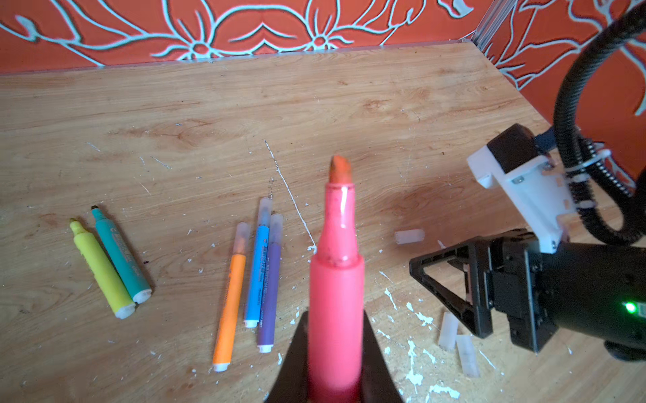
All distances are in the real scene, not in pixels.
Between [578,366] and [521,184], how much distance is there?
10.10 inches

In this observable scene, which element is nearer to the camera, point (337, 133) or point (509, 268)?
point (509, 268)

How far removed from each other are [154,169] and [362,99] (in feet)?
1.114

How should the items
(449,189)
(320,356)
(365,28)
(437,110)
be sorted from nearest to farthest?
1. (320,356)
2. (449,189)
3. (437,110)
4. (365,28)

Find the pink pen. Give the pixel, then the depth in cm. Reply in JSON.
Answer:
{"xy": [335, 271], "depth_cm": 5.5}

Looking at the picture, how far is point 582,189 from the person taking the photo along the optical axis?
0.457 ft

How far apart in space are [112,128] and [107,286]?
21.1cm

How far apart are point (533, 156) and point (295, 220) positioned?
0.236 m

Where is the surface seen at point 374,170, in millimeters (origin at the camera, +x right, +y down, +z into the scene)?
(70, -33, 347)

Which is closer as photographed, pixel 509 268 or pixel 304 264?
pixel 509 268

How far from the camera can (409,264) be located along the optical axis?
232 mm

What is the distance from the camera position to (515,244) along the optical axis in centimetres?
15.3

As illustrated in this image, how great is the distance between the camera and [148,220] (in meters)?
0.265

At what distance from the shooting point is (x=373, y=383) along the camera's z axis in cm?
6.6

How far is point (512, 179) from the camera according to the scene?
0.171 meters

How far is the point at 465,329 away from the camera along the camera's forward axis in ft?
0.855

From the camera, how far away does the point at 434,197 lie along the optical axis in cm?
34.0

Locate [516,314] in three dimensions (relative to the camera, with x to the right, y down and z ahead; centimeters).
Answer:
(12.6, 7.6, 15.1)
